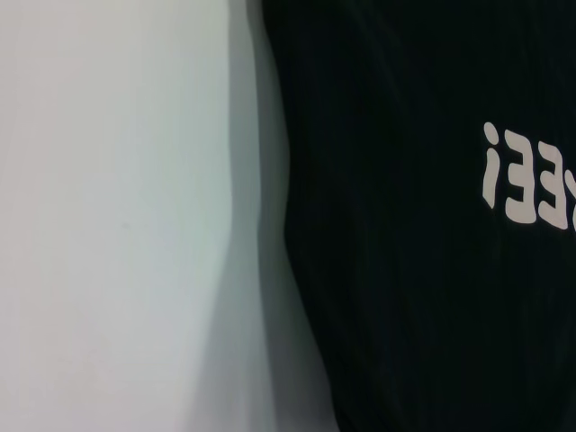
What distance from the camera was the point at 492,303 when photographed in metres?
0.28

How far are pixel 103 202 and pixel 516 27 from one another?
0.32 meters

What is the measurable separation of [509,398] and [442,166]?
117mm

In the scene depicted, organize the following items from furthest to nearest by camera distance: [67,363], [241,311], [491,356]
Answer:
[491,356]
[241,311]
[67,363]

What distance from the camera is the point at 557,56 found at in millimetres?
401

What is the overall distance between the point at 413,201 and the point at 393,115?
40mm

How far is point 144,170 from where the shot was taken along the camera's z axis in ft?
0.60

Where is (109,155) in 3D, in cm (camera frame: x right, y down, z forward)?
(-5.6, -2.1, 17.8)

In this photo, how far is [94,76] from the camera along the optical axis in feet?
0.60

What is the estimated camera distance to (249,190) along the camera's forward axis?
20.9 cm

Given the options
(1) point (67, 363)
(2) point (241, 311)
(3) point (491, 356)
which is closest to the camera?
(1) point (67, 363)

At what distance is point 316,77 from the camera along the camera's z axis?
0.23 metres

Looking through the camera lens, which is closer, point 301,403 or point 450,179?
point 301,403

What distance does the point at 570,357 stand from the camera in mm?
312

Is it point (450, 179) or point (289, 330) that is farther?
point (450, 179)

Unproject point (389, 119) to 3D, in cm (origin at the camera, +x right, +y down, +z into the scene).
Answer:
(4.8, -4.5, 24.7)

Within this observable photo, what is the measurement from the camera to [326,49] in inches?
9.30

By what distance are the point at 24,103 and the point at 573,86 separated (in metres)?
0.38

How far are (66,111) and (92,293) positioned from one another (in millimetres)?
58

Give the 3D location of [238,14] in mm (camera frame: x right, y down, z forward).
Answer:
(-18, -84, 227)

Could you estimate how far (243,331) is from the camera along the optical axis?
0.19m

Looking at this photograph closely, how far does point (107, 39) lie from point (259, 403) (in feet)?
0.44

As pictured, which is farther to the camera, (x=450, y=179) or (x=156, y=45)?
(x=450, y=179)
